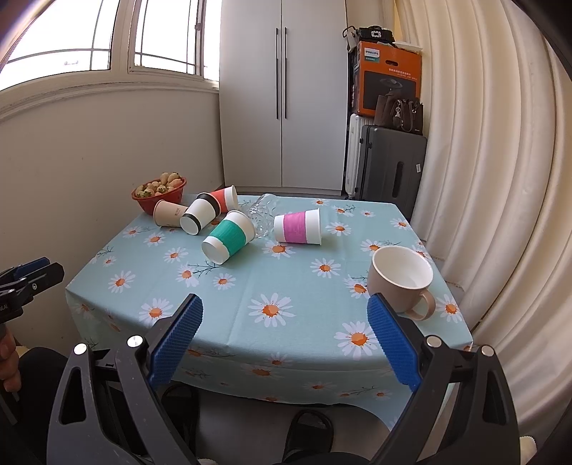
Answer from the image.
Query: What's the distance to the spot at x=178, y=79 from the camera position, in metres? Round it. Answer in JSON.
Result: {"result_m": 0.9}
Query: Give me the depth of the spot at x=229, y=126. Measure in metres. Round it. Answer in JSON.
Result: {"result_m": 1.6}
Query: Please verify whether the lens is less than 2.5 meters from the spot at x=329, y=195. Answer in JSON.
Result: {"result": true}
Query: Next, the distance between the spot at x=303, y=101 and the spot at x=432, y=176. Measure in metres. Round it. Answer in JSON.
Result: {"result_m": 1.0}
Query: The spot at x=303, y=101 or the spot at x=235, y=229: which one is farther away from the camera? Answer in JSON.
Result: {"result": "spot at x=303, y=101"}
